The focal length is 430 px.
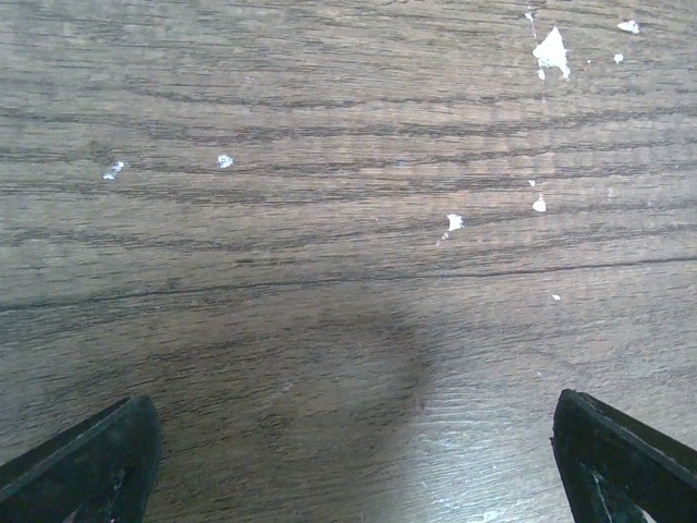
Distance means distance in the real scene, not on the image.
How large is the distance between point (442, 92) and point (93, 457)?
0.429 ft

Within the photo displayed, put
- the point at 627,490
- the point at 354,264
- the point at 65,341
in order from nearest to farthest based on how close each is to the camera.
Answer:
the point at 627,490
the point at 65,341
the point at 354,264

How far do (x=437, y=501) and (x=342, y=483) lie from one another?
0.03 metres

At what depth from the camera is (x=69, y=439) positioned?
0.232 ft

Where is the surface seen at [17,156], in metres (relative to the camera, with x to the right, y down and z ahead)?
(-0.078, -0.025, 0.098)

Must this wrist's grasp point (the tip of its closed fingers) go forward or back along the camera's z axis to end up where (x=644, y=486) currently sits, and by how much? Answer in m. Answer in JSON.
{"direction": "back", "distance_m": 0.029}

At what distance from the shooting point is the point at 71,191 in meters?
0.10

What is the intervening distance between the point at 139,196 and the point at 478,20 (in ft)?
0.40

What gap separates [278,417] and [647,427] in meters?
0.08

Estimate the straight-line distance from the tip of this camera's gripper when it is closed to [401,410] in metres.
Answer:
0.03

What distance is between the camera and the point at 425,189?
0.13 meters

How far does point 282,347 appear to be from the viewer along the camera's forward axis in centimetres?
11.0

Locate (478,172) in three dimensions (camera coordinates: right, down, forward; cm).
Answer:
(4.0, -2.9, 13.5)

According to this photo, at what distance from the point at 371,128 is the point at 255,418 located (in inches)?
3.41

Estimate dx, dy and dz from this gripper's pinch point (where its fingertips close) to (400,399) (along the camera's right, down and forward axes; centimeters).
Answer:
(1.2, 0.2, 2.2)

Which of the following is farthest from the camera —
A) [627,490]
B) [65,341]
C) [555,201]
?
[555,201]

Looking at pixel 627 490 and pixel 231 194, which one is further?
pixel 231 194

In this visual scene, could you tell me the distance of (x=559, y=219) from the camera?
5.59 inches

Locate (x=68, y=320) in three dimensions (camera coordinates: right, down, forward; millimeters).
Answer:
(-65, 13, 97)

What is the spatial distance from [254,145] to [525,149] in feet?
0.29

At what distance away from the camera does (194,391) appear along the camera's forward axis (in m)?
0.10

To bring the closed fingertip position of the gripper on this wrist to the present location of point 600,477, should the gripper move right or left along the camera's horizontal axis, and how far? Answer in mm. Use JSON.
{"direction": "right", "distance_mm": 46}

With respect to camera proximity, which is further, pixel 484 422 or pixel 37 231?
pixel 484 422

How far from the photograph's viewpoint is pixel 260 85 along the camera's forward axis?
11.8cm

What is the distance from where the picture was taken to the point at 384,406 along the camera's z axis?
0.380ft

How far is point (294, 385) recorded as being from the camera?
0.11 m

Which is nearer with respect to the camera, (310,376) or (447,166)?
(310,376)
